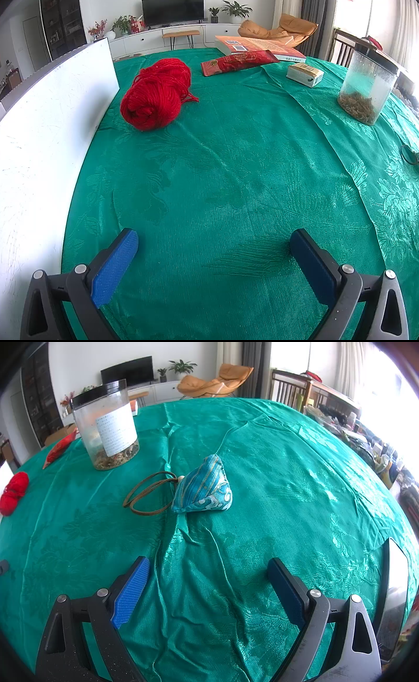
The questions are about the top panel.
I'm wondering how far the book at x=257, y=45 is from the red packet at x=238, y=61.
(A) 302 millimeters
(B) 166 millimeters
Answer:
B
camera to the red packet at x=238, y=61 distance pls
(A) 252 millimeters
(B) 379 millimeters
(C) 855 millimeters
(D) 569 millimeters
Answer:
A
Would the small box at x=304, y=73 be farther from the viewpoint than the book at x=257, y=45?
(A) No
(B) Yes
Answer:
A
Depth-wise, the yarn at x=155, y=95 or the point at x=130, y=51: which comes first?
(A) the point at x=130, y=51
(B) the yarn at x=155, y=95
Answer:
B
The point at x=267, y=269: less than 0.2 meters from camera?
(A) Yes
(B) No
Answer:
A
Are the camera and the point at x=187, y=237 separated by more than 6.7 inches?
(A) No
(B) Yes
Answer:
A
